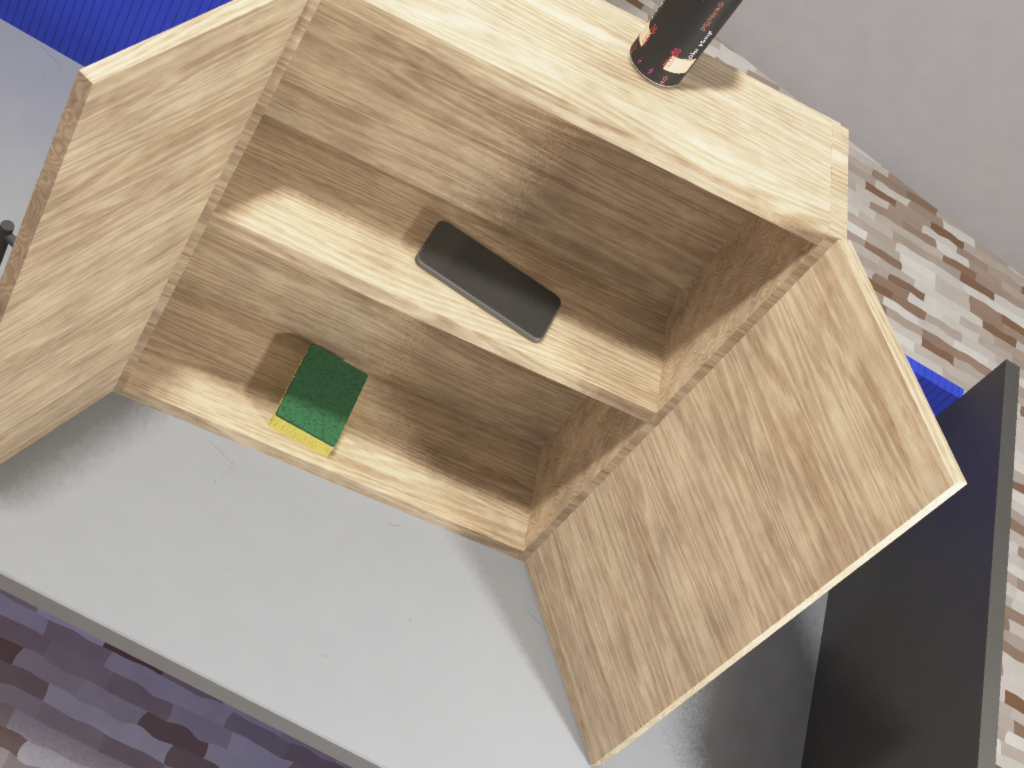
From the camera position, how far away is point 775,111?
4.809 ft

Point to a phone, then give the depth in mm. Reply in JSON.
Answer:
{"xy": [488, 281], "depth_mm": 1594}

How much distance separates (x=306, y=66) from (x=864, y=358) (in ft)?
1.942

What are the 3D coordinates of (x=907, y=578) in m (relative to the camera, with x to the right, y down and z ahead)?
(0.453, 0.223, 1.854)

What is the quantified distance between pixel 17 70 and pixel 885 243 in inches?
104.38

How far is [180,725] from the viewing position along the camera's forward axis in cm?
250.2

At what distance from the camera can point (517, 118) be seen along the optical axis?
1550 mm

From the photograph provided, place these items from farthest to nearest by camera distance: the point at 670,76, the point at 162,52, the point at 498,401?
the point at 498,401 > the point at 670,76 > the point at 162,52

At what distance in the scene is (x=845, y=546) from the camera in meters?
1.396

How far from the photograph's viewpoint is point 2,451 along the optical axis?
1576 millimetres

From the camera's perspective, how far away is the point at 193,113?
1.291m

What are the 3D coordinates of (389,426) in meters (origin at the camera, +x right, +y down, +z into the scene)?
(-0.139, 0.048, 1.833)

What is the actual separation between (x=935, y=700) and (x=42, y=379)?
0.942 metres

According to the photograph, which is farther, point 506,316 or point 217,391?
point 217,391

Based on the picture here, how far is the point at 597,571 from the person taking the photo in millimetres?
1711

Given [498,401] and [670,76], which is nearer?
[670,76]

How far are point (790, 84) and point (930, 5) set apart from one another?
433mm

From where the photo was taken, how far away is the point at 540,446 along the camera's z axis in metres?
1.917
